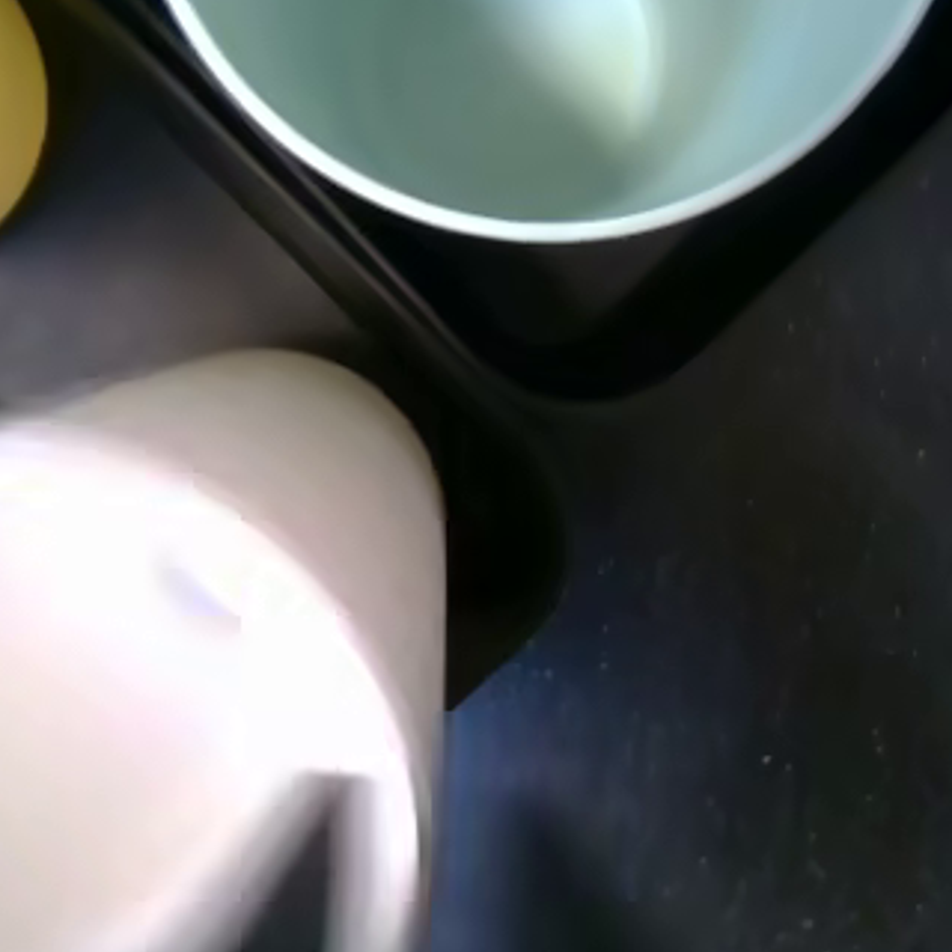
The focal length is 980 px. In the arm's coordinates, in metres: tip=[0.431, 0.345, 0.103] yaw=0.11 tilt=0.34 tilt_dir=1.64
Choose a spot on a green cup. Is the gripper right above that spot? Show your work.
Green cup: at (545, 96)
Going straight down, the gripper lands at: (429, 793)
Offset right in the image ≈ 0.018 m
Offset up in the image ≈ 0.086 m
Image right, in the arm's axes = (cos(yaw), sin(yaw)) = (cos(0.11), sin(0.11)) = (0.994, 0.110)
Image up, in the arm's axes = (-sin(yaw), cos(yaw)) = (-0.110, 0.994)
Move = offset right × image right + offset up × image up = 0.018 × (0.994, 0.110) + 0.086 × (-0.110, 0.994) = (0.008, 0.087) m
Goal = tip + move = (0.431, 0.345) + (0.008, 0.087) = (0.439, 0.432) m
Distance to move = √(0.008² + 0.087²) = 0.087 m
Lined up (within 0.02 m)? 0.087 ≥ 0.02, so no
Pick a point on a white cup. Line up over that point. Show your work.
White cup: at (69, 620)
Going straight down, the gripper lands at: (429, 793)
Offset right in the image ≈ -0.050 m
Offset up in the image ≈ 0.006 m
Image right, in the arm's axes = (cos(yaw), sin(yaw)) = (cos(0.11), sin(0.11)) = (0.994, 0.110)
Image up, in the arm's axes = (-sin(yaw), cos(yaw)) = (-0.110, 0.994)
Move = offset right × image right + offset up × image up = -0.050 × (0.994, 0.110) + 0.006 × (-0.110, 0.994) = (-0.050, 0.000) m
Goal = tip + move = (0.431, 0.345) + (-0.050, 0.000) = (0.381, 0.345) m
Distance to move = √((-0.050)² + 0.000²) = 0.050 m
Lined up before moving (within 0.02 m)? 0.050 ≥ 0.02, so no
